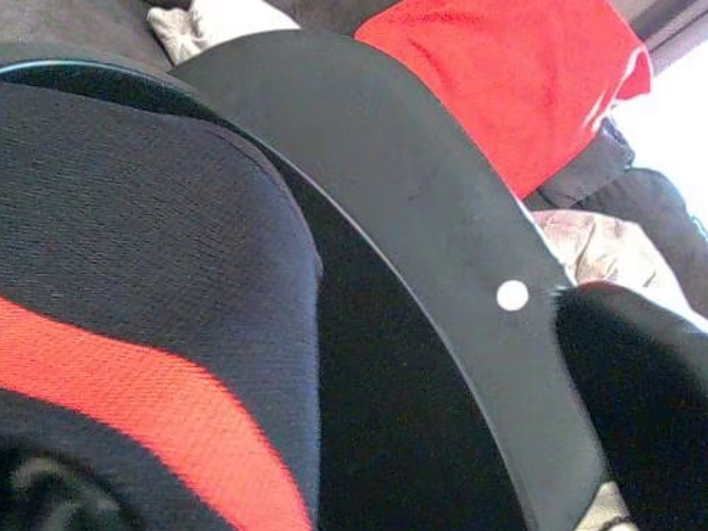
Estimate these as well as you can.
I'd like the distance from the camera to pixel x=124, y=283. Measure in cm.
It's 6.9 centimeters away.

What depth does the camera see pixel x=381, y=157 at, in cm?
Roughly 41.9 centimeters.

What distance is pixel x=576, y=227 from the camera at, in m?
Pixel x=576, y=227 sits about 0.883 meters away.

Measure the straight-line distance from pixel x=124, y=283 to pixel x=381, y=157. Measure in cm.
Just about 36.2 centimeters.

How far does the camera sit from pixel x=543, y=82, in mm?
It's 932 millimeters away.

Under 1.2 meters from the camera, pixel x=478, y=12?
yes

